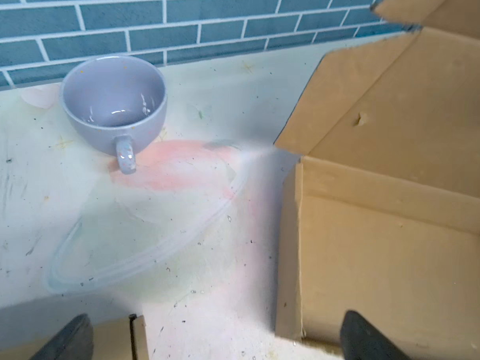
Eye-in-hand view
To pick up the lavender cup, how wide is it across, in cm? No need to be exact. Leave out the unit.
13
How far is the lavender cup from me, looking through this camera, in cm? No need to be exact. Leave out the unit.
37
